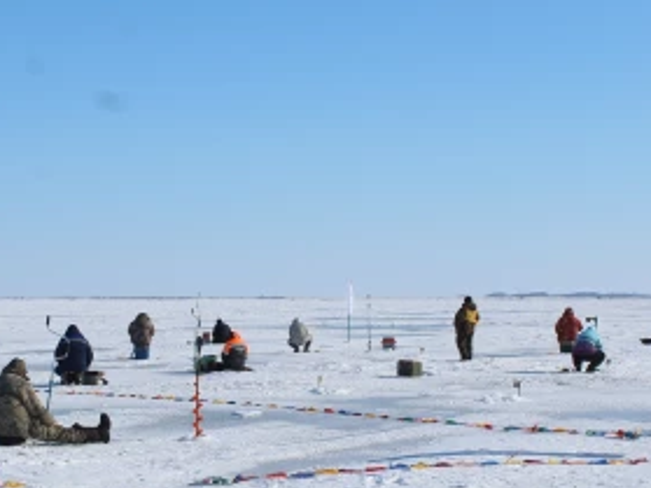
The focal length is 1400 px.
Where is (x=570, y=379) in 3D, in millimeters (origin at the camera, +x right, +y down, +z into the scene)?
(4461, 2474, 25705)

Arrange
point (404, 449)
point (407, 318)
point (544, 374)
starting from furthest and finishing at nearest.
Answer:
point (407, 318) > point (544, 374) > point (404, 449)

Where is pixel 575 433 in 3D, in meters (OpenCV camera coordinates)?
(2.81, 2.13, 15.85)

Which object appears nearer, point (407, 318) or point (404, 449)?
point (404, 449)

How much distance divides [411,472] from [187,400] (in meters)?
9.08

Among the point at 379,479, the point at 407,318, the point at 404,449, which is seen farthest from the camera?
the point at 407,318

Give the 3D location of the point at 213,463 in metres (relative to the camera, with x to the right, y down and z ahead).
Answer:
(-1.07, 2.09, 13.26)

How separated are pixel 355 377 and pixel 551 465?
13.9 metres

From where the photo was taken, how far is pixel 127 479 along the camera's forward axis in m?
12.0

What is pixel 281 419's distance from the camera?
18015mm

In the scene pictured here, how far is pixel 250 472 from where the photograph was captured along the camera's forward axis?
12.6 meters

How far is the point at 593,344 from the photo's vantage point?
27912 millimetres

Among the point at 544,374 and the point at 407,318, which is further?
the point at 407,318

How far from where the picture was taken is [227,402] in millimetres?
20384

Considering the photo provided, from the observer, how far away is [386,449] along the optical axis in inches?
573

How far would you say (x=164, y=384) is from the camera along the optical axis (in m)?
25.1

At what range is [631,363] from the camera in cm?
3075

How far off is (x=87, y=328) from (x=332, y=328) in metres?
13.0

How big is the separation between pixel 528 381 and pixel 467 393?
3160 mm

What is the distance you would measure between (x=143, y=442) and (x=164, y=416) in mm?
3242

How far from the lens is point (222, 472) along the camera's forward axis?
41.3 ft

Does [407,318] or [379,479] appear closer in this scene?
[379,479]

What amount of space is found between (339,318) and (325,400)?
58.1 metres
